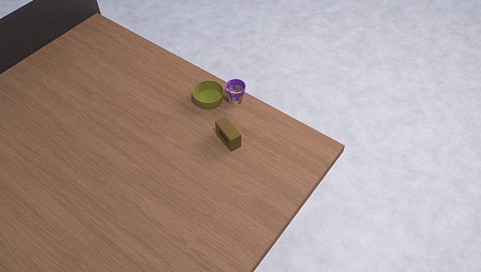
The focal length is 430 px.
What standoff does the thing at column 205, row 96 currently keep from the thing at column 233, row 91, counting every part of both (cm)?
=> 0.7 cm
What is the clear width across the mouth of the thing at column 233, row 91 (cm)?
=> 4.7 cm
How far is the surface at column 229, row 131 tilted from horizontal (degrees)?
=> 0 deg
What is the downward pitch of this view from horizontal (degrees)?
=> 52 deg
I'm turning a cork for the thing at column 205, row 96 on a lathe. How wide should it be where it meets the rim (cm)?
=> 7.7 cm
